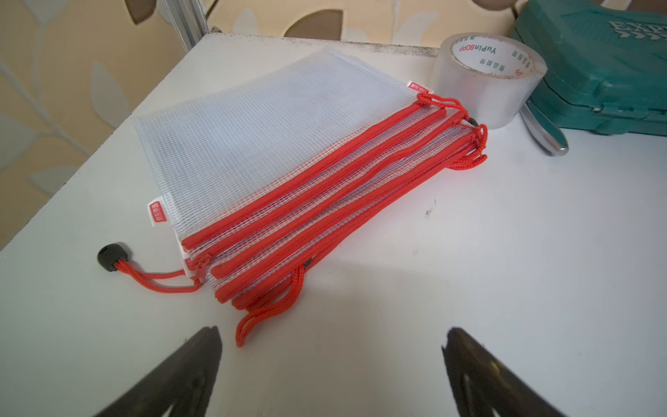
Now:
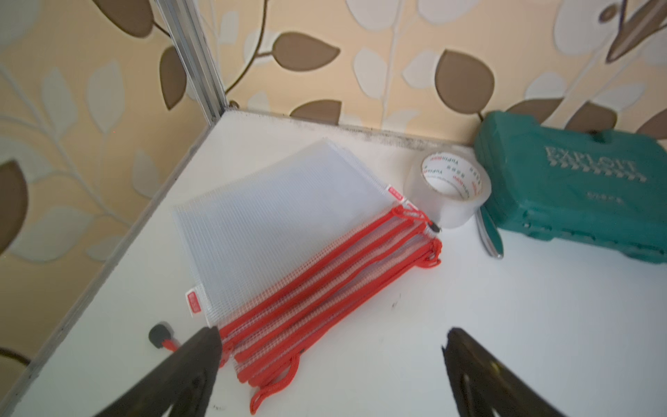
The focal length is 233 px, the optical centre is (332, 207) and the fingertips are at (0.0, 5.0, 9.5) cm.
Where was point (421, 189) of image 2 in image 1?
[453, 78]
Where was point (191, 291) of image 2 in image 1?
[155, 200]
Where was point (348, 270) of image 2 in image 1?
[364, 167]
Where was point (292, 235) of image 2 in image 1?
[288, 138]
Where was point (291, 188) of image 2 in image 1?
[286, 96]
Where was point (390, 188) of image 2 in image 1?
[411, 84]
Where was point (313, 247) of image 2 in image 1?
[316, 145]
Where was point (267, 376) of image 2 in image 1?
[257, 294]
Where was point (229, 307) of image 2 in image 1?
[205, 214]
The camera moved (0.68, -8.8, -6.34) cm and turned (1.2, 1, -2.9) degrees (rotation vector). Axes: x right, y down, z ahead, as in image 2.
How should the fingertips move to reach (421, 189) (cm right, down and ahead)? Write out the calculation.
Match in image 1: (453, 78)
Lens distortion: small
Without the rotation = (453, 78) rotated by (-1.2, -1, 2.9) degrees = (453, 91)
Disparity in y = 91 - 189 = -98 px
Pixels from centre = 91 - 207 = -116 px
Depth = (focal length × move down - pixels from centre × move ahead) / disparity = (233 × (-8.8) - (-116) × (-6.34)) / (-98) = (-2050.4 - 735.44) / (-98) = -2785.84 / (-98) = 28.4 cm
Right of the camera ≈ 10.9 cm
Down from the camera ≈ -2.0 cm
From the fingertips = (right, down, depth) - fingertips = (10.9, -2.0, 28.4) - (0.0, 5.0, 9.5) = (10.9, -7.0, 18.9) cm
Between the fingers? no
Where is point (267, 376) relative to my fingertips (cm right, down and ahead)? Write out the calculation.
Match in image 1: (257, 294)
Lens distortion: small, but non-square pixels can throw off triangulation
Estimated depth ≈ 20.3 cm
Right of the camera ≈ -5.7 cm
Down from the camera ≈ 13.8 cm
From the fingertips = (right, down, depth) - fingertips = (-5.7, 13.8, 20.3) - (0.0, 5.0, 9.5) = (-5.7, 8.8, 10.8) cm
Between the fingers? no
